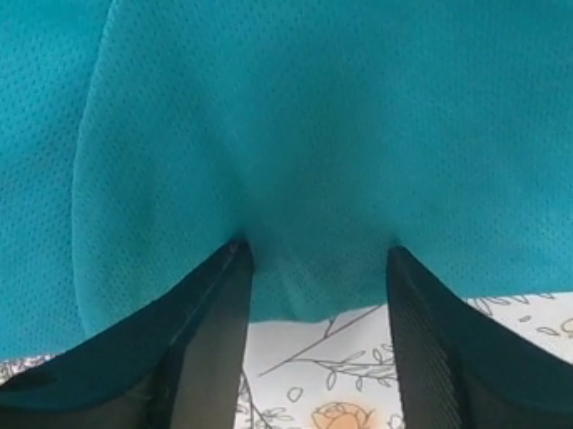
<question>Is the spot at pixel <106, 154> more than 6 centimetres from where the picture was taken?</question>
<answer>Yes.</answer>
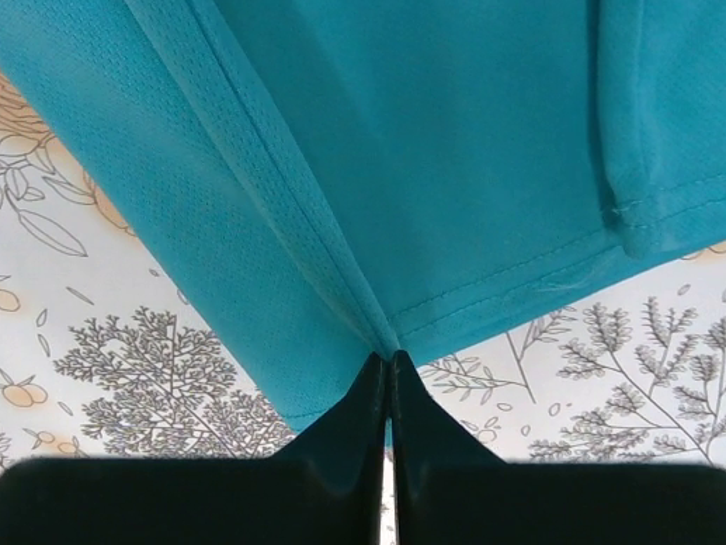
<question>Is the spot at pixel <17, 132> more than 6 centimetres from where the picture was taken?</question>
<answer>Yes.</answer>
